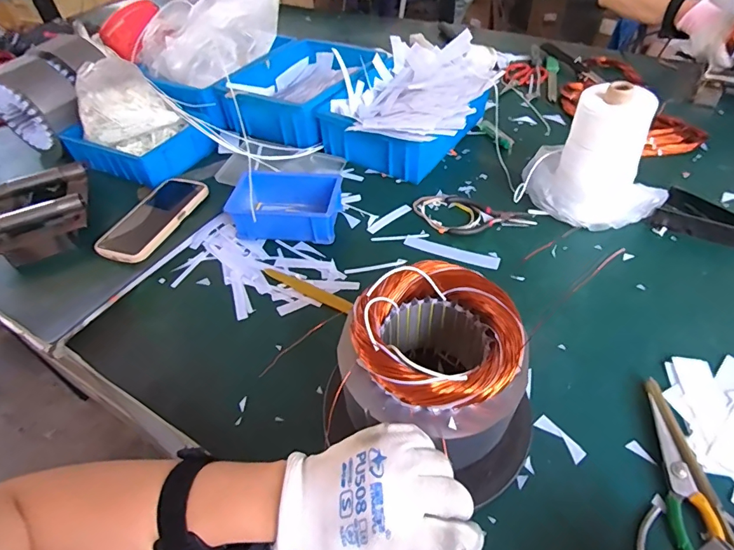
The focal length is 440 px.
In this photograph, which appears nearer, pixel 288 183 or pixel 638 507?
pixel 638 507

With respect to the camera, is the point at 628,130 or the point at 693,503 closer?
the point at 693,503

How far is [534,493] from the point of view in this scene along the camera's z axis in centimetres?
37.9

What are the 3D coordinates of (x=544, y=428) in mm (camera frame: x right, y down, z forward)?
(170, 147, 417)

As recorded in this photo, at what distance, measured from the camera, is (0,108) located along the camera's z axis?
0.75 meters

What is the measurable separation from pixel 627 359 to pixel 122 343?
1.856 ft

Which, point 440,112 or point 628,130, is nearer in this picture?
point 628,130

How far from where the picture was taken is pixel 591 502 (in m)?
0.37

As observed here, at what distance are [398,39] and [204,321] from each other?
644mm

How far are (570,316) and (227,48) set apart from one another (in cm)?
73.1

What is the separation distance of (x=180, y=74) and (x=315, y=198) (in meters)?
0.39

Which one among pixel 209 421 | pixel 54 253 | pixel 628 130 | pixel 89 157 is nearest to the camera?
pixel 209 421

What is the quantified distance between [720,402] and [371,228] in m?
0.44

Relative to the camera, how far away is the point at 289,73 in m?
0.92

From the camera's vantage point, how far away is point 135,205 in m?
0.66

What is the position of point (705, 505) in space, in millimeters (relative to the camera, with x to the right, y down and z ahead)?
(276, 188, 353)

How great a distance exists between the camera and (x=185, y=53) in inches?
30.70

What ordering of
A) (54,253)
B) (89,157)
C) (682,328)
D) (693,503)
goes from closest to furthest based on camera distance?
(693,503)
(682,328)
(54,253)
(89,157)

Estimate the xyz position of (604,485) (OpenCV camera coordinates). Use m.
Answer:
(0.207, 0.183, 0.379)

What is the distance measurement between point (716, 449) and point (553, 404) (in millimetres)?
139

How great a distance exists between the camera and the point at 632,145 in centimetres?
54.3

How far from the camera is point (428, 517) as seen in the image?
0.867ft

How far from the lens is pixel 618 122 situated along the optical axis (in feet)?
1.74
